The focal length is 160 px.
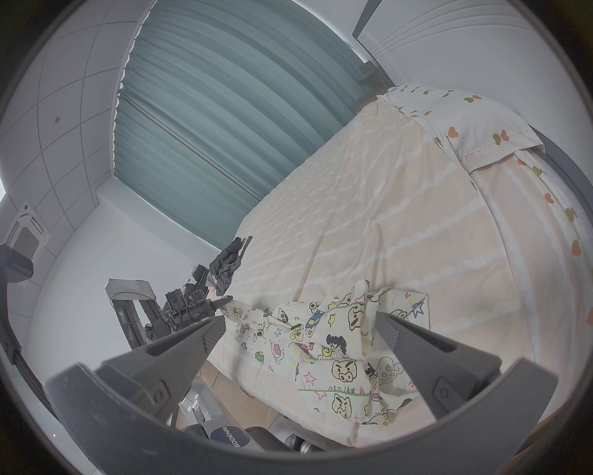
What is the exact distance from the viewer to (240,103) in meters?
1.151

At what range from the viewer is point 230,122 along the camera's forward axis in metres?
1.288

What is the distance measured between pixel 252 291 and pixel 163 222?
8.755 feet

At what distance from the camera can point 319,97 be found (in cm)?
109.1

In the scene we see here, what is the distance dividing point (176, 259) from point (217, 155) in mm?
1914

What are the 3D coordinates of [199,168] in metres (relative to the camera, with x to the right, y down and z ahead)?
(-1.173, -0.831, 1.668)

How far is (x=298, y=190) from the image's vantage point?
937 millimetres

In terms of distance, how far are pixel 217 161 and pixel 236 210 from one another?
27.97 inches

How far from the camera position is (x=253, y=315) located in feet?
1.488

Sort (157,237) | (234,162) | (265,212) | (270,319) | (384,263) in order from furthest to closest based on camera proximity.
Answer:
(157,237)
(234,162)
(265,212)
(270,319)
(384,263)

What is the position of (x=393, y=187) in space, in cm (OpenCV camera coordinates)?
(19.7, -10.1, 28.5)

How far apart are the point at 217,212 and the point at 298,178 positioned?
1.585m

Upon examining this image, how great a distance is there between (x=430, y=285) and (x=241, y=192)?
79.40 inches

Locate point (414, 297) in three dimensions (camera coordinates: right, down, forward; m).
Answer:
(0.173, 0.087, 0.193)

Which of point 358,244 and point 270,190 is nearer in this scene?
point 358,244

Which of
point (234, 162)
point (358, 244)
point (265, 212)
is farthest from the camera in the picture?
point (234, 162)

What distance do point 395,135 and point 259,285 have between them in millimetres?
669

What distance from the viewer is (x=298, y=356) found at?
0.901ft

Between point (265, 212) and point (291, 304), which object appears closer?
point (291, 304)

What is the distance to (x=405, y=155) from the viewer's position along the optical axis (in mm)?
261

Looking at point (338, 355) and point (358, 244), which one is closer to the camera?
point (338, 355)

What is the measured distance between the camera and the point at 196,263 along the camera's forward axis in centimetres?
250.4

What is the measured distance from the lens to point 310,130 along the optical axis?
1.303m
